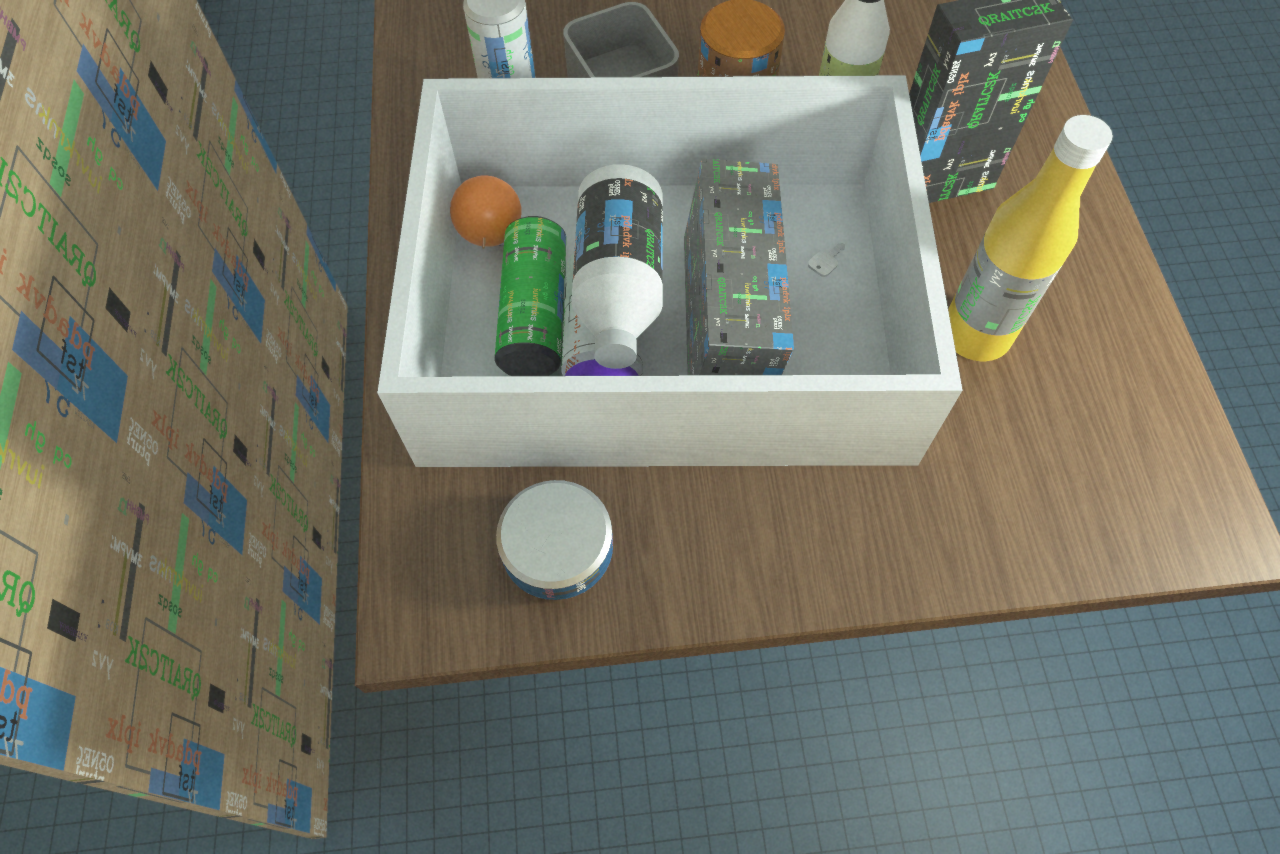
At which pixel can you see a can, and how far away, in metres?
(555, 539), 0.689 metres

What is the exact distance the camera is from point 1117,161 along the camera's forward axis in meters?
2.014

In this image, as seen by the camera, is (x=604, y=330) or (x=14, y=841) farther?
(x=14, y=841)

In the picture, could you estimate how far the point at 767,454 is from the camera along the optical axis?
2.413 feet

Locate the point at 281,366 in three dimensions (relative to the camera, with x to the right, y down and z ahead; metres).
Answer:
(-0.541, -0.091, 1.431)

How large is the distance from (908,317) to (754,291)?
0.127 meters

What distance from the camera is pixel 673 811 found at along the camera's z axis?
1429 millimetres

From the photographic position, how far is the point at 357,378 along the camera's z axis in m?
1.784

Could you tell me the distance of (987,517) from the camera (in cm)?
73.2

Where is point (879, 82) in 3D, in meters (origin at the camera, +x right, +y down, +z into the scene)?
(0.198, -0.284, 0.781)

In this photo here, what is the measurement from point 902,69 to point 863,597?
557mm

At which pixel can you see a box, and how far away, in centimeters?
[980,87], 75.5 centimeters

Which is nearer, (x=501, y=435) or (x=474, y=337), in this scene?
(x=501, y=435)

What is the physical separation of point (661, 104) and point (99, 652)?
2.281 ft

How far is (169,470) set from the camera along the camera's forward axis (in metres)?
1.027

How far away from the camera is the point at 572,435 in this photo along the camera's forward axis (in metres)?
0.707

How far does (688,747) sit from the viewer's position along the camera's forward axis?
1472 mm

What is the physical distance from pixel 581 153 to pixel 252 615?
75.8 cm

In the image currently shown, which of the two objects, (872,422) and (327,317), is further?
(327,317)
